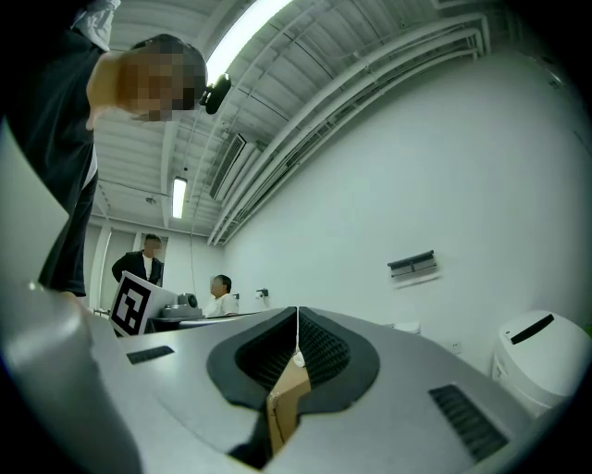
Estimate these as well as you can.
Can you tell me whether the spot at (320, 202) or the spot at (349, 224) is closer to the camera? Use a full sentence.

Of the two, the spot at (320, 202) and the spot at (349, 224), the one nearest the camera is the spot at (349, 224).

The spot at (323, 287): less than 2 ft from camera?

No.

The spot at (324, 177) from the spot at (349, 224), distance in feet? Use a full sentence.

From the spot at (324, 177) to the spot at (349, 224) it is 2.1 ft.

